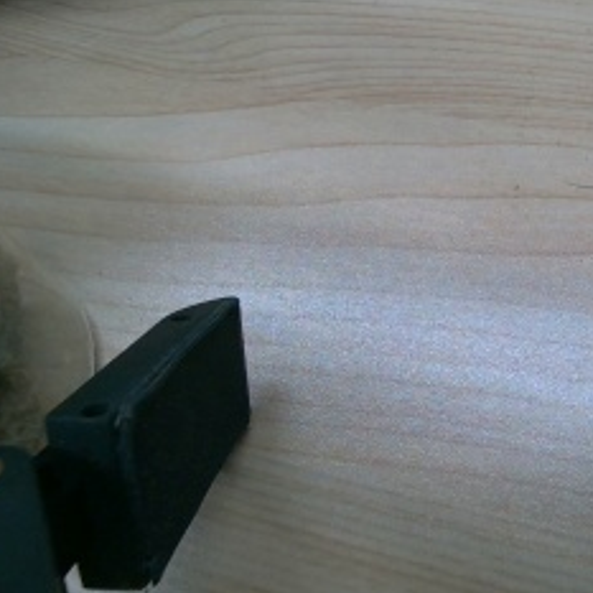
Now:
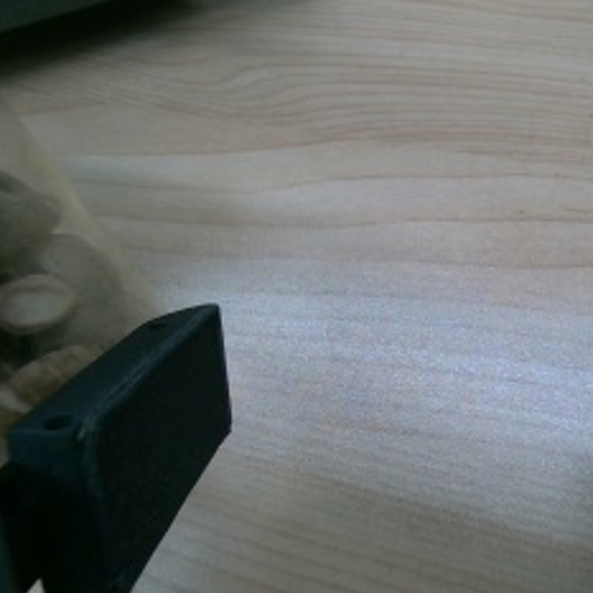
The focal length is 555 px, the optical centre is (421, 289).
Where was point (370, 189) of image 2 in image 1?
[335, 159]
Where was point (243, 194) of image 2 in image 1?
[183, 165]
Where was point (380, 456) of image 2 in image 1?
[339, 492]
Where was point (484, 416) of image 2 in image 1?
[469, 440]
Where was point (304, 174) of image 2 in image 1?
[257, 140]
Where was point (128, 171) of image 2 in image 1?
[46, 137]
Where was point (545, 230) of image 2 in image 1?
[545, 209]
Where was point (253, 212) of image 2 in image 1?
[194, 186]
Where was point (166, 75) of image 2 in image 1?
[99, 23]
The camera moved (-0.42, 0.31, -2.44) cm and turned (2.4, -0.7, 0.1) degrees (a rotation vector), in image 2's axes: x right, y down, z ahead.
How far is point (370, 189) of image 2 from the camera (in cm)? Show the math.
Match in image 1: (335, 159)
Lens distortion: small
Without the rotation = (335, 159) rotated by (-2.4, 0.7, -0.1) degrees = (342, 184)
Shift in x = 342 − 370 = -28 px
Pixels from centre = 342 − 421 = -79 px
Depth = (focal length × move right − pixels from centre × move ahead) ÷ shift = (555 × (-0.42) − (-79) × (-2.44)) ÷ (-28) = (-233.1 − 192.76) ÷ (-28) = -425.86 ÷ (-28) = 15.2 cm
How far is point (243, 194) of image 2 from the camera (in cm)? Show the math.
Match in image 1: (183, 165)
Lens distortion: small
Without the rotation = (183, 165) rotated by (-2.4, 0.7, -0.1) degrees = (193, 190)
Shift in x = 193 − 243 = -50 px
Pixels from centre = 193 − 421 = -228 px
Depth = (focal length × move right − pixels from centre × move ahead) ÷ shift = (555 × (-0.42) − (-228) × (-2.44)) ÷ (-50) = (-233.1 − 556.32) ÷ (-50) = -789.42 ÷ (-50) = 15.8 cm
